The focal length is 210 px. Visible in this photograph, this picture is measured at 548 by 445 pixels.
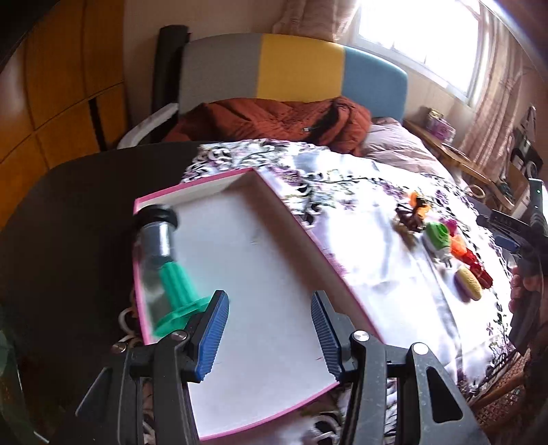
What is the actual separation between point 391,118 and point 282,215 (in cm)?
96.4

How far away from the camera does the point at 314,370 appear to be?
6.40 inches

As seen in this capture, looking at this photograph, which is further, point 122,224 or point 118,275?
point 122,224

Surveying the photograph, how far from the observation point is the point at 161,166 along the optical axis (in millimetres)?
368

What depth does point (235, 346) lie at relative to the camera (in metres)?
0.17

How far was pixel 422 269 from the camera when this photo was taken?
256mm

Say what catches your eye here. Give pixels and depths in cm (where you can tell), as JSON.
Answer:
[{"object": "green-and-grey cylinder", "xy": [170, 270], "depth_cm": 18.2}, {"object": "black round table", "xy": [69, 212]}, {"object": "rust-red jacket", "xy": [274, 120], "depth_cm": 65.1}, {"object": "pink-rimmed white tray", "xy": [195, 187], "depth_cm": 29.0}]

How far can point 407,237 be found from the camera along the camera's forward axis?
0.30 meters

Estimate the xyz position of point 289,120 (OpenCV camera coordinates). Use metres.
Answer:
(0.068, -0.408, 0.642)

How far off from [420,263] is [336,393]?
230 mm

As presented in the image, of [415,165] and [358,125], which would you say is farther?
[358,125]

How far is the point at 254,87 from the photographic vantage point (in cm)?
74.9

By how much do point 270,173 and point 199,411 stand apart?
358 millimetres

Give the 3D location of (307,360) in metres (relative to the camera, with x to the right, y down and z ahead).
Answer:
(0.035, 0.112, 0.169)

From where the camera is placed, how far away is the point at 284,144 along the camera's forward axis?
42.8 cm

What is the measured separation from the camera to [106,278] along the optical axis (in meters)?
0.20

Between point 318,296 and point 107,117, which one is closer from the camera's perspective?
point 318,296

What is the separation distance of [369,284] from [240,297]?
150 mm
